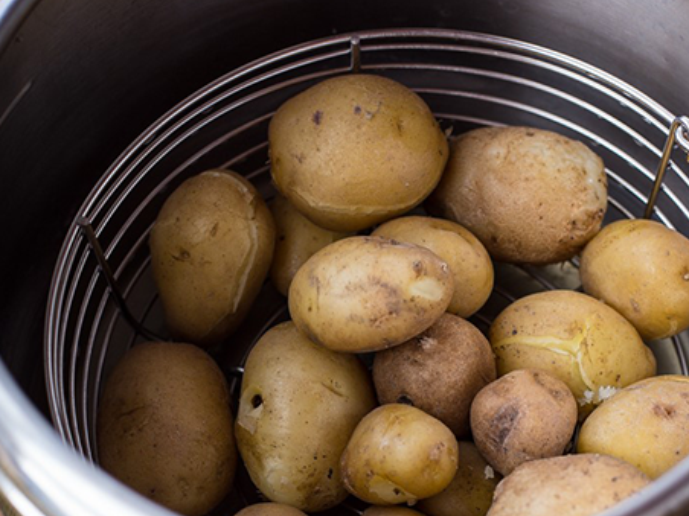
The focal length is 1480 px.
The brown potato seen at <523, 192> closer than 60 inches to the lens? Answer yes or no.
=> yes
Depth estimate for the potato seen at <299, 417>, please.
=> 21.9 inches
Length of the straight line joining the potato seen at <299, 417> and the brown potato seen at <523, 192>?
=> 5.2 inches
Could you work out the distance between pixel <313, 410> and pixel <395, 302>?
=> 2.3 inches
